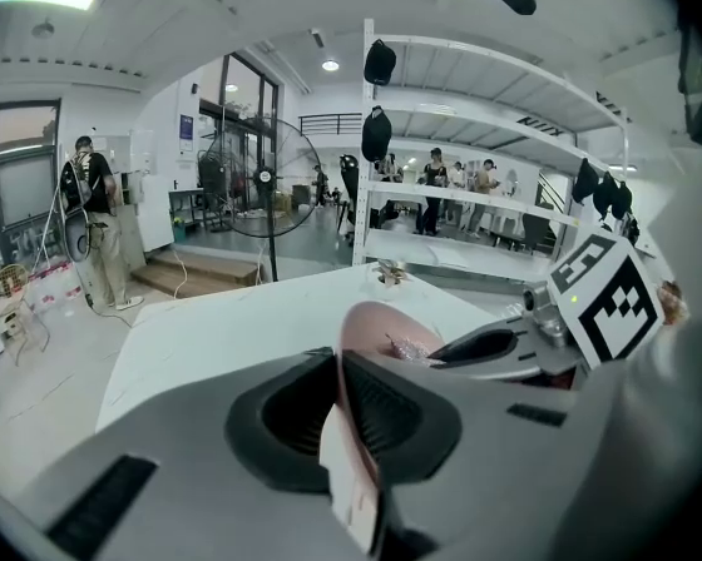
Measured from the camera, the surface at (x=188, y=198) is 2.45 metres away.
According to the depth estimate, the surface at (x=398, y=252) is 1.06 metres from the camera.
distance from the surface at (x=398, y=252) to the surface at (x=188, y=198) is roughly 3.64 metres
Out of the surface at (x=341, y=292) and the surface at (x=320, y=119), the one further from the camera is the surface at (x=320, y=119).
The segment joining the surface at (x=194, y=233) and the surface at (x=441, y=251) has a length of 3.60 metres.
